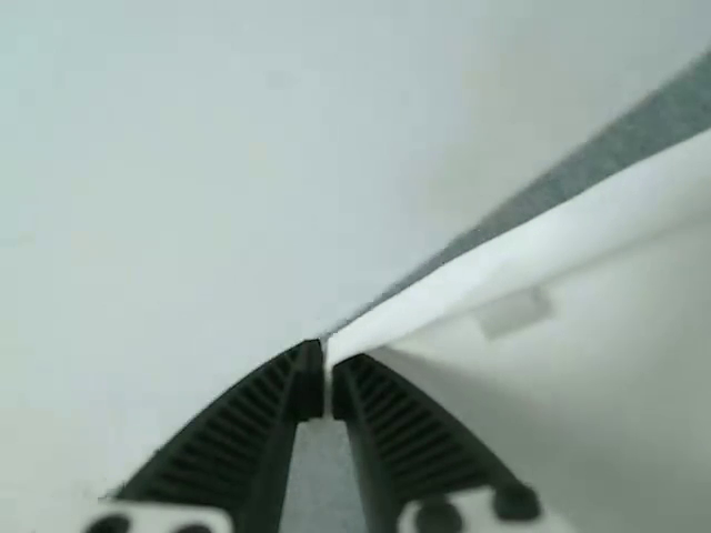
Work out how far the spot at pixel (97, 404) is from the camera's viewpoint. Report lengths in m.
Roughly 0.392 meters.

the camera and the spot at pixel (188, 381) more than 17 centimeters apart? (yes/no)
Yes.

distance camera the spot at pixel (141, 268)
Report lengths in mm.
Roughly 320 millimeters.

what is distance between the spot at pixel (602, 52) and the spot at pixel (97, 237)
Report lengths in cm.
Roughly 31.7 centimeters.

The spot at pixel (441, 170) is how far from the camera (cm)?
Roughly 32.1 centimeters.

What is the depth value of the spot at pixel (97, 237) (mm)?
Roughly 300 millimeters.

